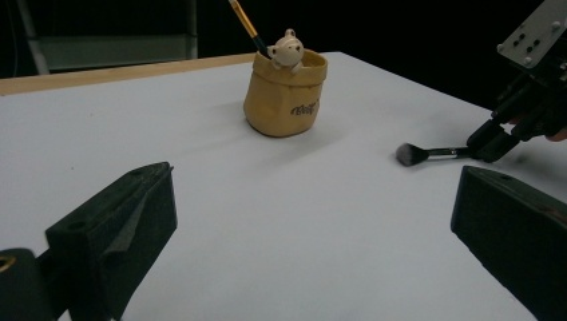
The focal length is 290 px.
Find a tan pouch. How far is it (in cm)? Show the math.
Position in the image: (284, 91)
Opposite edges: (249, 84), (318, 99)
Size in pixels = sqrt((318 - 249)^2 + (99 - 84)^2) = 71 px
Actual size ≈ 7.5 cm
Depth = focal length * actual size / size in pixels = 290 * 7.5 / 71 = 30.6 cm
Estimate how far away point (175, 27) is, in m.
1.623
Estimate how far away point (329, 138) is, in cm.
33.6
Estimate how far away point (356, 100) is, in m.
0.444
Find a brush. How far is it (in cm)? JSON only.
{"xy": [412, 155], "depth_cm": 30.9}
